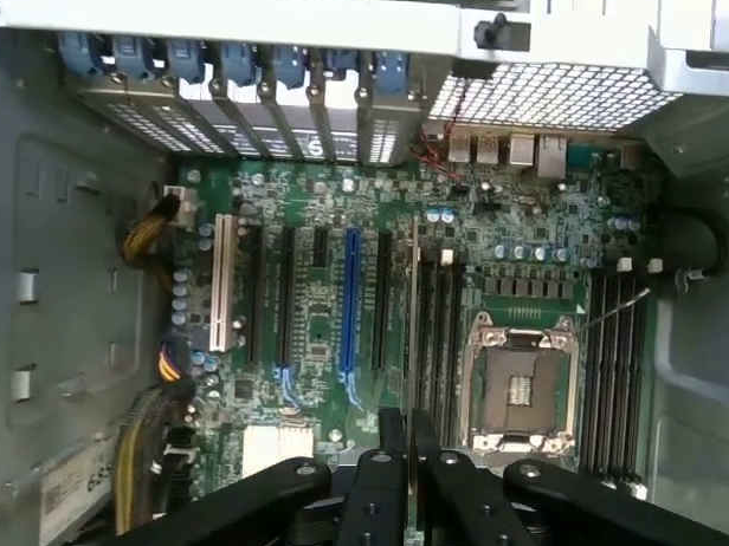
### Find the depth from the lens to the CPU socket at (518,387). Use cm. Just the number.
30.7

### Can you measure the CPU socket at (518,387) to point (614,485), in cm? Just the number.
8.9

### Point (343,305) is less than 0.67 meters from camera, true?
yep

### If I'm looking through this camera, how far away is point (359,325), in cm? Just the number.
30.7

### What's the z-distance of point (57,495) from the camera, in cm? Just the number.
20.7

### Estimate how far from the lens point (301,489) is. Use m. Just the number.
0.093

